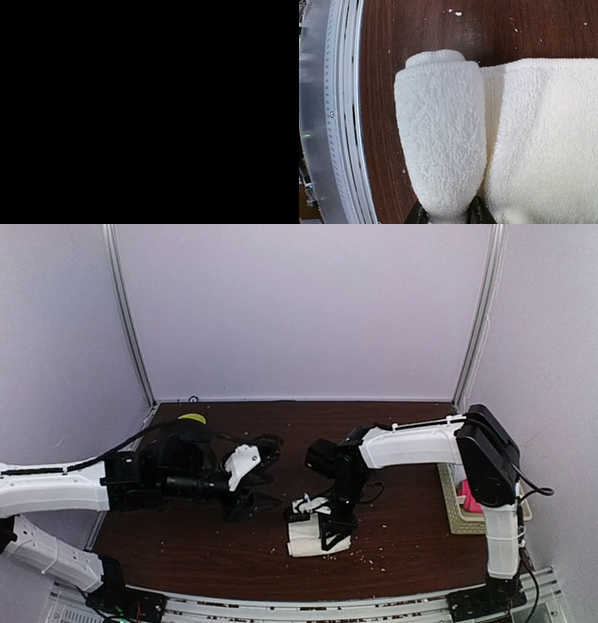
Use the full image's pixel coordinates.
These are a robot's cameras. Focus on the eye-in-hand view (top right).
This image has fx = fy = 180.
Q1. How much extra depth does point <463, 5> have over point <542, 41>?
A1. 21 mm

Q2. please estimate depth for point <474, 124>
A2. 72 mm

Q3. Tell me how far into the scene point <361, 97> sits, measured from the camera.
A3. 171 mm

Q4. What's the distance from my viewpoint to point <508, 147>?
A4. 78 mm

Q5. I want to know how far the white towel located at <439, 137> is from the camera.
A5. 70 mm

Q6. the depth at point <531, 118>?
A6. 74 mm

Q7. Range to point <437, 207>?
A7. 73 mm

